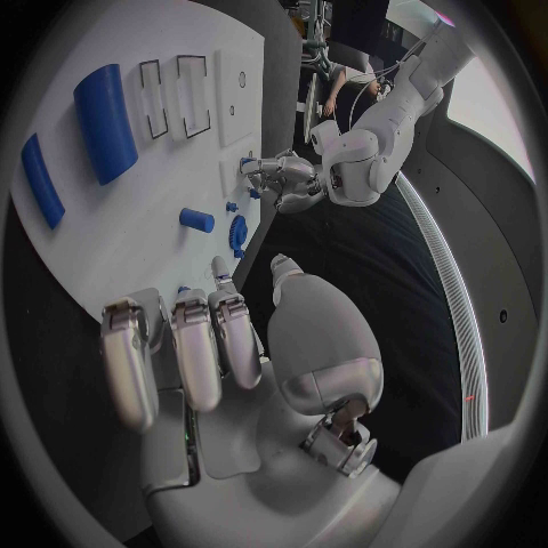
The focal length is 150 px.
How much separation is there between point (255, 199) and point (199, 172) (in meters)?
0.194

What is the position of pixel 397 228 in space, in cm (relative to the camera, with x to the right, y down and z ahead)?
(152.1, -42.9, 141.6)

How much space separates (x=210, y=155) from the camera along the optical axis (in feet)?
0.574

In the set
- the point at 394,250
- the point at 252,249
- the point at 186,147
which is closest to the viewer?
the point at 186,147

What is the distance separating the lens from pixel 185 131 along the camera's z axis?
11.0cm

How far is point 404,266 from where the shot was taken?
109.0 cm

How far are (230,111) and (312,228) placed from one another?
107.3cm

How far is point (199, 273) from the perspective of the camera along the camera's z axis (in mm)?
213

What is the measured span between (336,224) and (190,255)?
1.304 m

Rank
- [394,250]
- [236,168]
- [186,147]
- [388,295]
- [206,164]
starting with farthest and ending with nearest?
[394,250] > [388,295] > [236,168] > [206,164] > [186,147]

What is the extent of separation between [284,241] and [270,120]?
75.3 centimetres

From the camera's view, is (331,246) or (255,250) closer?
(255,250)

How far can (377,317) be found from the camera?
2.692 ft

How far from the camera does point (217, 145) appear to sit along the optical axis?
18.1 centimetres

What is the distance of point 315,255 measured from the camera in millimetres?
1017

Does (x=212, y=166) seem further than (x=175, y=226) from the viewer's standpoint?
Yes

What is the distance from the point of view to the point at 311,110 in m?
1.229

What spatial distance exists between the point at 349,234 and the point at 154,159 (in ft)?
4.489

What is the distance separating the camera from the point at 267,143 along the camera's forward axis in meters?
0.356

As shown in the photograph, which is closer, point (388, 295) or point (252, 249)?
point (252, 249)

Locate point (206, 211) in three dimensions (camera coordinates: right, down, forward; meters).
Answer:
(-0.091, -0.071, 0.200)

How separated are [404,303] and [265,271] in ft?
3.514

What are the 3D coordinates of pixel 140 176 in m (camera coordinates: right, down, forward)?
(-0.110, -0.066, 0.092)
